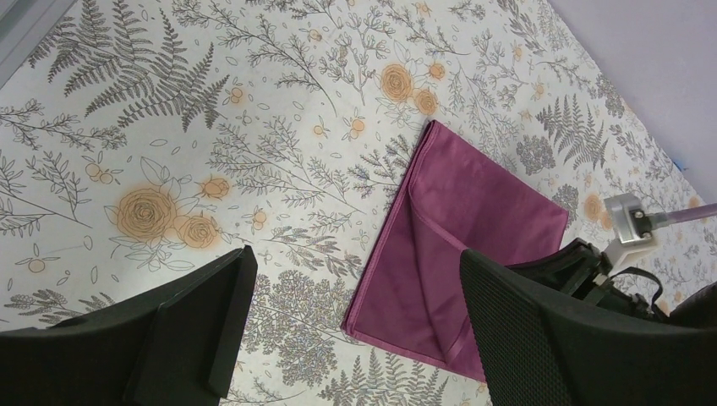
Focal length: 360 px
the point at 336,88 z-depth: 35.3 centimetres
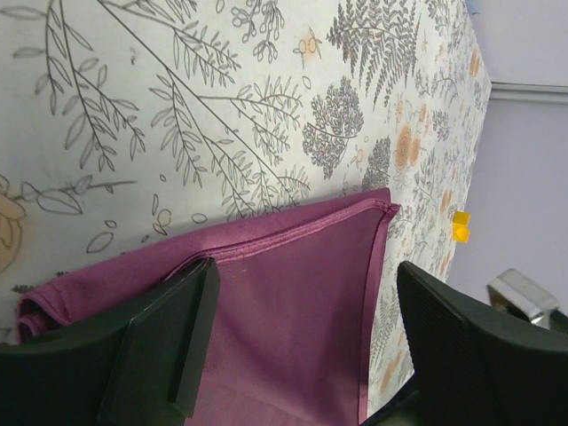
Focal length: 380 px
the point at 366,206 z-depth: 26.7 centimetres
